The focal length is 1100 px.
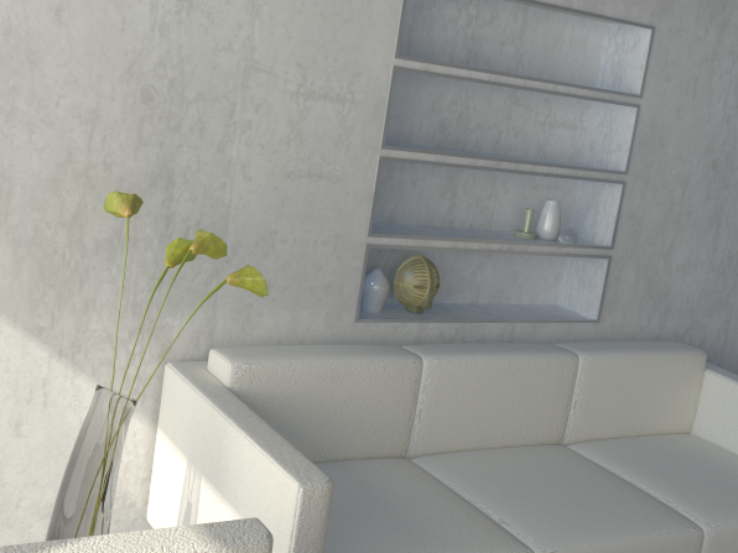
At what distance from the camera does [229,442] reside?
251 cm

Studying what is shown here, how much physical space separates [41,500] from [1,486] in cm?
11

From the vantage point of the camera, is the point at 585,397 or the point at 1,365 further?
the point at 585,397

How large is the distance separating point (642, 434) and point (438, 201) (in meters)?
1.01

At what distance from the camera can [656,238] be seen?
3.66 meters

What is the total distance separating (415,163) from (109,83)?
1.05 metres

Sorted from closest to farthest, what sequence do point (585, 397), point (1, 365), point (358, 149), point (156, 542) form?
point (156, 542) < point (1, 365) < point (358, 149) < point (585, 397)

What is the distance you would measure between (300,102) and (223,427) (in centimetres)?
89

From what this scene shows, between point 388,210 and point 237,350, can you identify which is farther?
point 388,210

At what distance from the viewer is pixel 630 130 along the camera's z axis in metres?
3.50

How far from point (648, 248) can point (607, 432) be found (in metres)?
0.66

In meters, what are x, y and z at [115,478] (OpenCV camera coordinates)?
(-0.54, 0.43, 2.41)

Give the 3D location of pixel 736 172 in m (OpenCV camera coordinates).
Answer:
(1.30, -0.37, 3.77)

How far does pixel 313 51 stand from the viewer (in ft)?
9.48

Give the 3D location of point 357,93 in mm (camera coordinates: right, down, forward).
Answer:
(-31, -497, 2982)

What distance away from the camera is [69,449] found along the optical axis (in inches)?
112

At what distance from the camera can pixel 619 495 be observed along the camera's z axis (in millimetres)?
2960

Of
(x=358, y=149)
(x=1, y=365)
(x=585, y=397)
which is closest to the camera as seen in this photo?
(x=1, y=365)

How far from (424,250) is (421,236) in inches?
11.2

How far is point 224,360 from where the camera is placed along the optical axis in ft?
9.10

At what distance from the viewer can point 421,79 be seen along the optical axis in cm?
332

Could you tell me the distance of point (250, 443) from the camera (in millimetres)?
2411

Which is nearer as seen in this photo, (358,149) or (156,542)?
(156,542)
